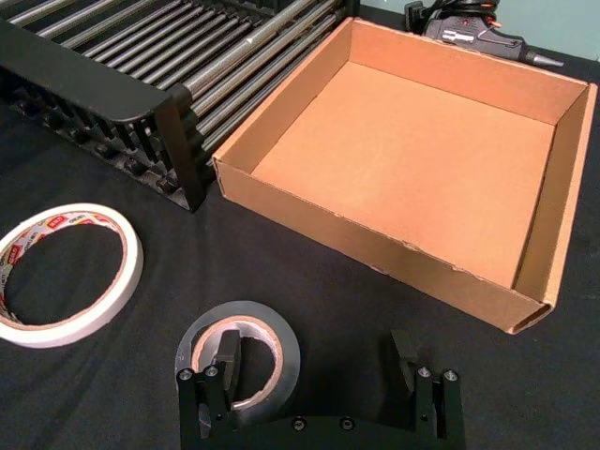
### Planning a pinch grasp on the brown box located at column 375, row 247: how wide is it (mm)?
roughly 202mm

### Which is closer to where the photo was taken from, the silver tape located at column 239, row 323 or the white tape located at column 66, row 272?
Should be the silver tape.

### What's the distance from my viewpoint to the black box located at column 104, row 89 (mm)?
189mm from the camera.

### Compute the depth of the brown box located at column 375, row 247 in camera coordinates. Use mm.
Depth: 208mm.

